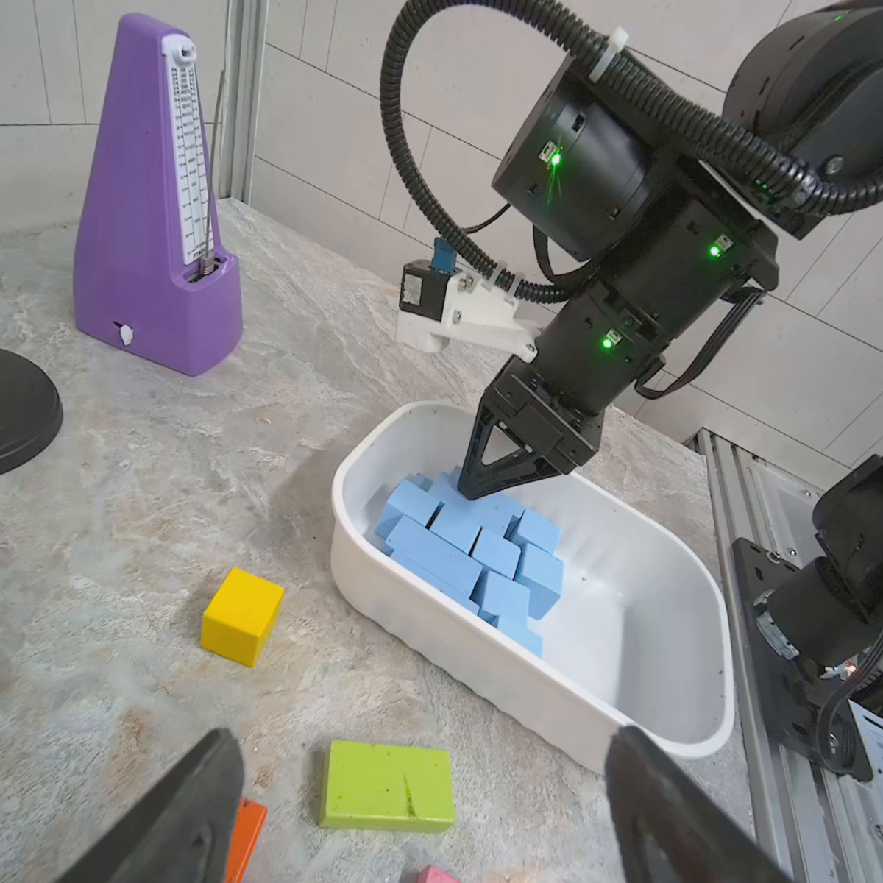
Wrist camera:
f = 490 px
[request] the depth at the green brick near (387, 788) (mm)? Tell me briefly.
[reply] Looks like 219 mm.
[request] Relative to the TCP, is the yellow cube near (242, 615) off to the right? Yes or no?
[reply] No.
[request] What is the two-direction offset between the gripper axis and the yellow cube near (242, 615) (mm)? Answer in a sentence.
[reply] Move 89 mm left and 80 mm down.
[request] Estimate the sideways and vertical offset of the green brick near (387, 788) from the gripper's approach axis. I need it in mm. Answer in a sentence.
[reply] Go 18 mm left and 132 mm down.
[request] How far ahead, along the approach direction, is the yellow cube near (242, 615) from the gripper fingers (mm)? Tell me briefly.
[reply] 118 mm along the approach axis.
